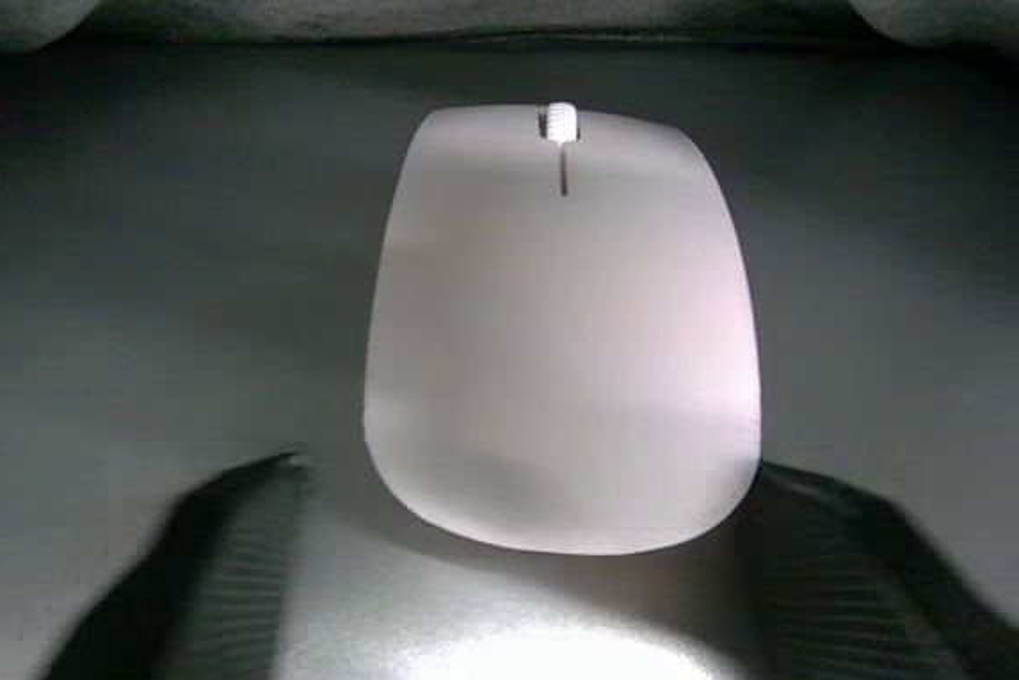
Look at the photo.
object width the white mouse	5.7 cm
